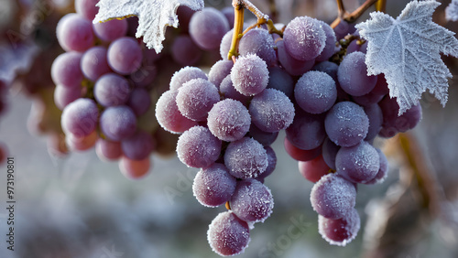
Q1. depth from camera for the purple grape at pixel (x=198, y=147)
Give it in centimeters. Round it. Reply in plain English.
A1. Judging by eye, the purple grape at pixel (x=198, y=147) is 21 centimeters from the camera.

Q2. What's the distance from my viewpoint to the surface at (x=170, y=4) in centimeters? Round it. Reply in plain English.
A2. The distance from the camera to the surface at (x=170, y=4) comes out to 21 centimeters.

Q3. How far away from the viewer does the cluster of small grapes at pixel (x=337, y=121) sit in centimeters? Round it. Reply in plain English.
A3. The estimated depth of the cluster of small grapes at pixel (x=337, y=121) from the camera is 22 centimeters.

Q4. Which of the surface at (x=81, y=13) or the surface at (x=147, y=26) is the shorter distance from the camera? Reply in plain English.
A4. Measured from the camera, the closer of the surface at (x=81, y=13) and the surface at (x=147, y=26) is the surface at (x=147, y=26).

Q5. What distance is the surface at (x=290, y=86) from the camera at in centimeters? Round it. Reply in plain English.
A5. The camera sees the surface at (x=290, y=86) at a depth of 23 centimeters.

